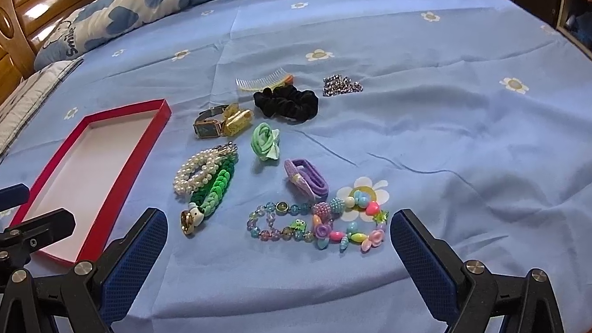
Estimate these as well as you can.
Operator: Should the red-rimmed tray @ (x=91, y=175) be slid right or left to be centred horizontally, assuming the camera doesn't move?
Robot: right
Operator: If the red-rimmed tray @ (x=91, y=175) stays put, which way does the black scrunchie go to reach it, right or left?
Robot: left
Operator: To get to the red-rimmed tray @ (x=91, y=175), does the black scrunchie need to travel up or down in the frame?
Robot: down
